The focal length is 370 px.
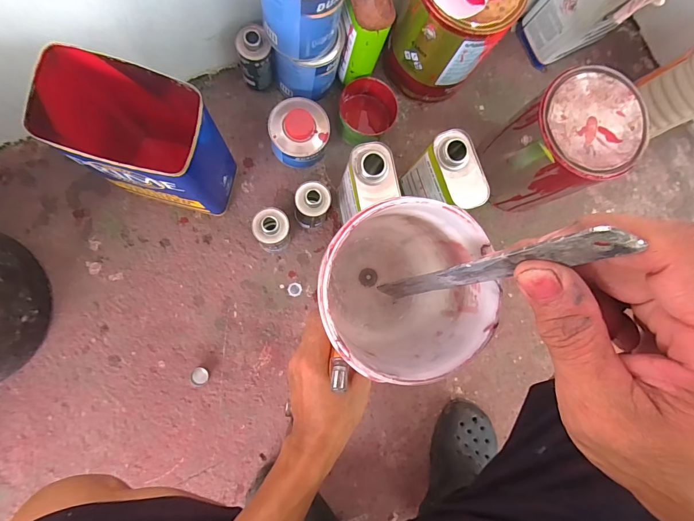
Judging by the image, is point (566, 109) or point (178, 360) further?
point (178, 360)

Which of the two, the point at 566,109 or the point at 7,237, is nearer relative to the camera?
the point at 566,109

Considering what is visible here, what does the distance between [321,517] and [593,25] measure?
0.908m

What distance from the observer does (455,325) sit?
0.759ft

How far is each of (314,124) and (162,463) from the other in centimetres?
60.0

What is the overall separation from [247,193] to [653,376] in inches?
24.07

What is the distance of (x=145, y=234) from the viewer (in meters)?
0.625

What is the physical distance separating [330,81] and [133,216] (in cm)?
40.7

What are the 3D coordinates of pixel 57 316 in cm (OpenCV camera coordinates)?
(-46.7, 9.0, 59.6)

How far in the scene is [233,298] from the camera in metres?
0.630

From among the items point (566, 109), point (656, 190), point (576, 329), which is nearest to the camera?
point (576, 329)

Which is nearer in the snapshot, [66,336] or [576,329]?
[576,329]

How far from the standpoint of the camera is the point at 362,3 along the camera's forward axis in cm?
51.9

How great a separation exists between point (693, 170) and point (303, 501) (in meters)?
0.977

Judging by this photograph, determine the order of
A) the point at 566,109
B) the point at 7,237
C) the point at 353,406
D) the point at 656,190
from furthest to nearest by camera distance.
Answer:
the point at 656,190 > the point at 7,237 > the point at 566,109 > the point at 353,406

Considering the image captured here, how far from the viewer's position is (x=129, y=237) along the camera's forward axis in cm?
61.9

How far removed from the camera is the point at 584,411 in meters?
0.145

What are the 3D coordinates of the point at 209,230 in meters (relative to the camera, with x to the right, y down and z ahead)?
(-0.237, -0.051, 0.636)

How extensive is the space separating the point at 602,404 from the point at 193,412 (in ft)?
2.012

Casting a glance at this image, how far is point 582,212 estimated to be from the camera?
73.0 centimetres

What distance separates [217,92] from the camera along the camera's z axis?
656mm

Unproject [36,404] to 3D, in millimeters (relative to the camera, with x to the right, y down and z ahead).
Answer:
(-479, 222, 570)

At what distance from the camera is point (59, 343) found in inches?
23.18
